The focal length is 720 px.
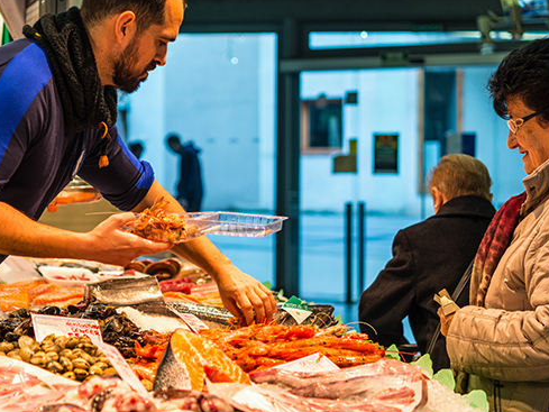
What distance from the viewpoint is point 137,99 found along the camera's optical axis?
1226 centimetres

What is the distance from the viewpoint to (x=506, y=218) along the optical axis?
2418 millimetres

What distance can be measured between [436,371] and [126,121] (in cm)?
747

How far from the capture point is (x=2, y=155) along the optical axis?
5.81 ft

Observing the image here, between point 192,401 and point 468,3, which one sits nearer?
point 192,401

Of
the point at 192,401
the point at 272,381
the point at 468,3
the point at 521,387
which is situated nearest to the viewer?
the point at 192,401

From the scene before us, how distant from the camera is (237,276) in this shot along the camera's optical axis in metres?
2.37

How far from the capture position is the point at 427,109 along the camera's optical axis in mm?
7642

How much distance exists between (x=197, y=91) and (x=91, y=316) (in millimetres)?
10327

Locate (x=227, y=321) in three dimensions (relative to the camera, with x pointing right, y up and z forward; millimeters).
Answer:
(-164, -400, 2489)

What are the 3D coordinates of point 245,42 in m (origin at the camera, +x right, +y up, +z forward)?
(-0.46, 2.60, 11.39)

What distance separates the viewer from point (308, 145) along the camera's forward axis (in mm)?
8409

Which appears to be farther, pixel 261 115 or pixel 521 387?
pixel 261 115

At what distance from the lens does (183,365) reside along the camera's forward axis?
1.56 meters

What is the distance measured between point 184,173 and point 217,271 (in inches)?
271

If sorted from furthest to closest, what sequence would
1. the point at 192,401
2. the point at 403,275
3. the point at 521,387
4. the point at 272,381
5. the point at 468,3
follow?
the point at 468,3 → the point at 403,275 → the point at 521,387 → the point at 272,381 → the point at 192,401

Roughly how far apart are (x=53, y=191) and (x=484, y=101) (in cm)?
617

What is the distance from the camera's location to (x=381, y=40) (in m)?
8.67

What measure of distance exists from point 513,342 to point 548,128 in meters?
0.68

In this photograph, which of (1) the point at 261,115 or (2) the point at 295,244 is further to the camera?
(1) the point at 261,115

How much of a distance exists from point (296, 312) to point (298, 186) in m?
6.02

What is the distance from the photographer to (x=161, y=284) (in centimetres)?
330

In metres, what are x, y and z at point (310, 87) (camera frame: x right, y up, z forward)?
(0.41, 1.38, 8.37)
